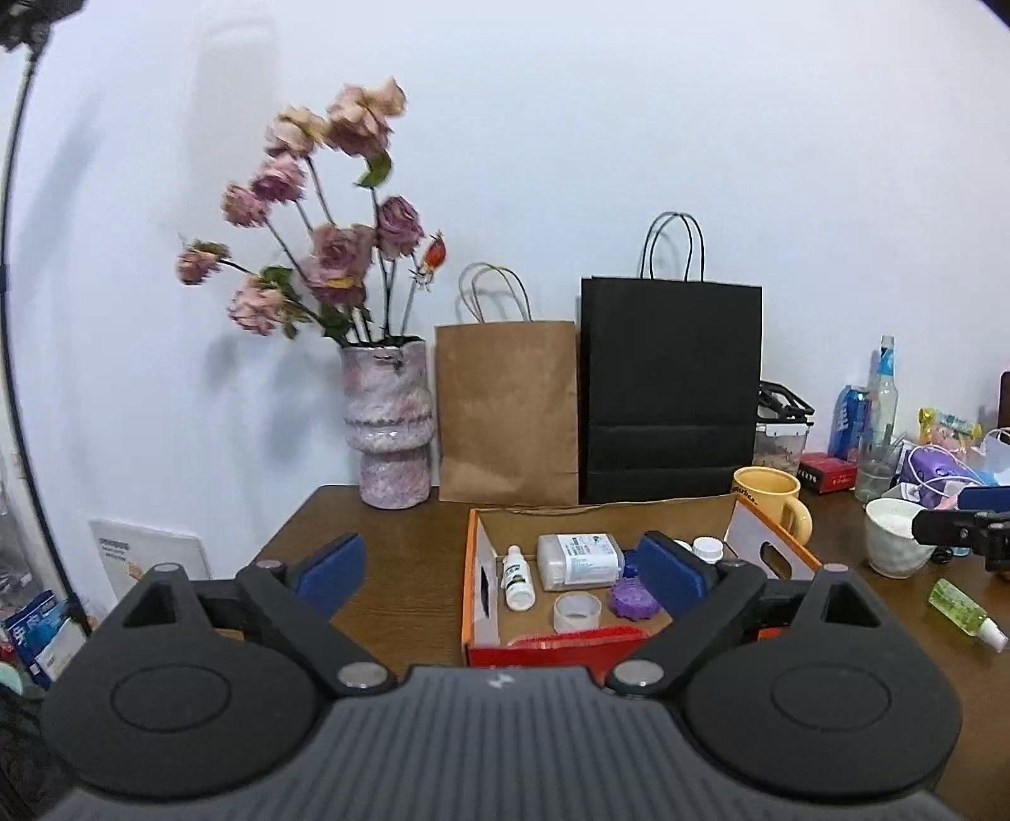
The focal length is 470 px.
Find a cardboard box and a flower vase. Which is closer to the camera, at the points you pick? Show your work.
Cardboard box: at (745, 528), depth ~ 50.1 cm
Flower vase: at (391, 420), depth ~ 62.7 cm
Comparison: 50.1 < 62.7
Closer to the camera: cardboard box
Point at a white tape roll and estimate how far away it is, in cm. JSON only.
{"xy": [576, 611], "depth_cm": 40.5}
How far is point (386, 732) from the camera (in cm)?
4.7
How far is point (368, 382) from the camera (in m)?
0.611
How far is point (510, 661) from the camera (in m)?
0.304
